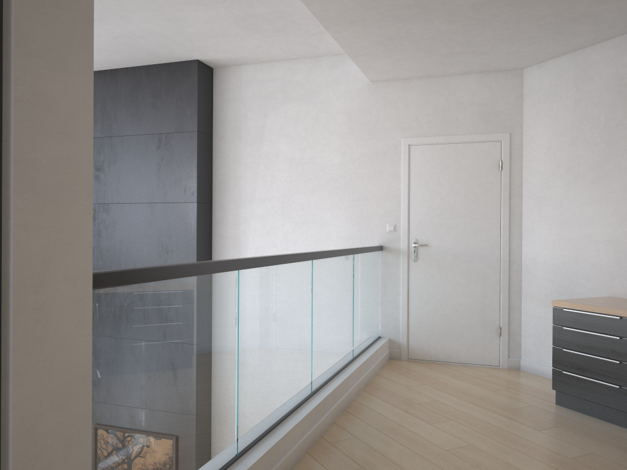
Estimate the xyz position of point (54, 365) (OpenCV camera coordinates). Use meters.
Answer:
(-0.63, 0.32, 1.32)

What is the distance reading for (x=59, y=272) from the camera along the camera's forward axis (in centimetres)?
133

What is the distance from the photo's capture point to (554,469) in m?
2.81

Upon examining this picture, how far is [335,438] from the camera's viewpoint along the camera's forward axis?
3215mm

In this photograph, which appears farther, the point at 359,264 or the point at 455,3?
the point at 359,264

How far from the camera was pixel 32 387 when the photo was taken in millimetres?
1258

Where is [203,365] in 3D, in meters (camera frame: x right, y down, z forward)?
(-0.44, 0.52, 2.16)

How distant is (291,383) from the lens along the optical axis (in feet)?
10.1

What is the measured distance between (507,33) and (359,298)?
233 cm

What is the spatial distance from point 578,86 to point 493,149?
0.86 m

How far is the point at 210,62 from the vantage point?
5.70 meters

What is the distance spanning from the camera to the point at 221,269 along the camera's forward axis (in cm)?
224

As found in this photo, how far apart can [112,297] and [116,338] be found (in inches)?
5.0

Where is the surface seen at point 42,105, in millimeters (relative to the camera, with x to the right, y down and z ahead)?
(-638, -305, 1279)

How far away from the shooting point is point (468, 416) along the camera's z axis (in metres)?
3.62

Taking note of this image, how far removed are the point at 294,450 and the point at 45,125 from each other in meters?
2.13

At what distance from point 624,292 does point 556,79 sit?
1.83 m

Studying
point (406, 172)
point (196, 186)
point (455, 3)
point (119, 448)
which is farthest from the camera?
point (196, 186)

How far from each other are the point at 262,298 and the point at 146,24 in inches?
124

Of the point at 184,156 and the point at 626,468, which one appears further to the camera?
the point at 184,156

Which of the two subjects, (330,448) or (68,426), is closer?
(68,426)

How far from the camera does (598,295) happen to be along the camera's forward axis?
13.8ft

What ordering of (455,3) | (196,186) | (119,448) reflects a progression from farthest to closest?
(196,186)
(455,3)
(119,448)
